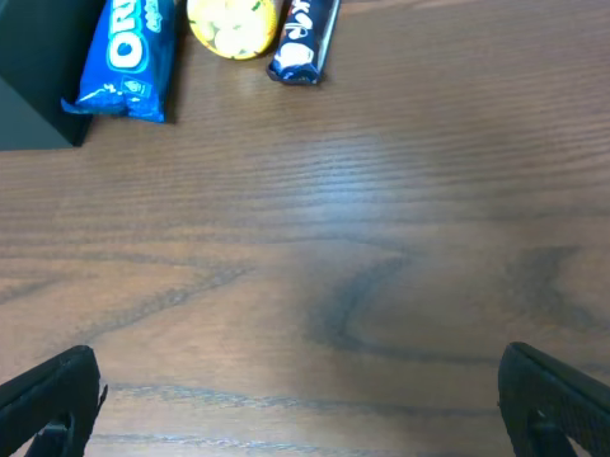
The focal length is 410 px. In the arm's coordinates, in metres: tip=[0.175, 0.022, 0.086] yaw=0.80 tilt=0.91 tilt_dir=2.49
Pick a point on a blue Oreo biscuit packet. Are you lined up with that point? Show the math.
Blue Oreo biscuit packet: pixel (131, 55)
Going straight down, the gripper lands at: (328, 406)
Gap right in the image ≈ -0.111 m
Gap up in the image ≈ 0.196 m
Image right, in the arm's axes = (cos(yaw), sin(yaw)) = (cos(0.80), sin(0.80)) = (0.697, 0.717)
Image up, in the arm's axes = (-sin(yaw), cos(yaw)) = (-0.717, 0.697)
Move = gap right · image right + gap up · image up = -0.111 · (0.697, 0.717) + 0.196 · (-0.717, 0.697) = (-0.218, 0.057) m
Goal = tip + move = (0.175, 0.022) + (-0.218, 0.057) = (-0.043, 0.079) m
Distance to move = √((-0.218)² + 0.057²) = 0.225 m
Lined up (within 0.02 m)? 0.225 ≥ 0.02, so no
